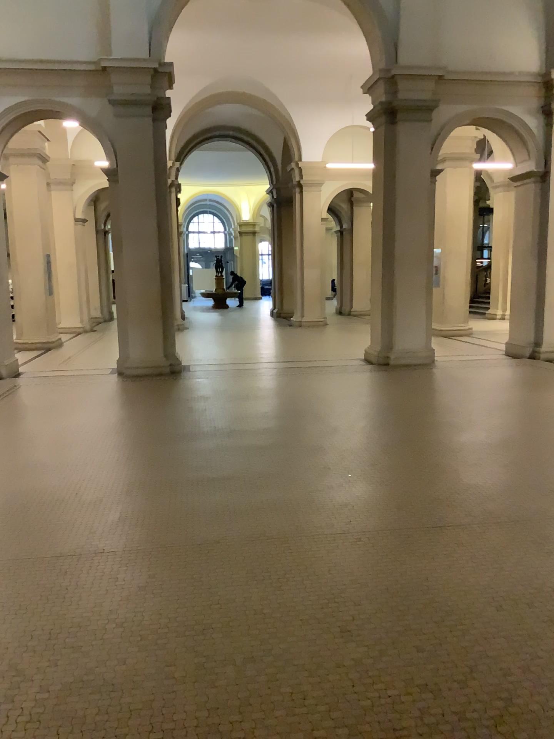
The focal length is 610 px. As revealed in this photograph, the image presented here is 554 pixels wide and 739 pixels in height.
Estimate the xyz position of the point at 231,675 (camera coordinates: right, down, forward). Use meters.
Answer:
(-0.17, 1.22, 2.37)

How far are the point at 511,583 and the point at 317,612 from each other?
0.99m

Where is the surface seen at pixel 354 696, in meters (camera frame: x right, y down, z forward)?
(0.29, 1.23, 2.26)

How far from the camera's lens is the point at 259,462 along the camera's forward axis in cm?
488

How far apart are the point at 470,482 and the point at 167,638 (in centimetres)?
258

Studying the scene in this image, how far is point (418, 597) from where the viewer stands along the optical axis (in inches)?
115

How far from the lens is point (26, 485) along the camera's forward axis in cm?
445

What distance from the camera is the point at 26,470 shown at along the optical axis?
15.5 ft

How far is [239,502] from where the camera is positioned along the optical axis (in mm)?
4133

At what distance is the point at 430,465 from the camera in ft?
15.5

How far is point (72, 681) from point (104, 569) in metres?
0.90

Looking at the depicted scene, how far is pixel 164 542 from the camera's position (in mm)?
3535

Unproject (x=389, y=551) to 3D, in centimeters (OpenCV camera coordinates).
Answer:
(63, 105, 340)

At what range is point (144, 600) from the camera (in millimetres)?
2908

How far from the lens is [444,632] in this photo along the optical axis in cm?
262

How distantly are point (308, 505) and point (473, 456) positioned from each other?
5.19 ft

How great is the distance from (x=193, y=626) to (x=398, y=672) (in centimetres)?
90
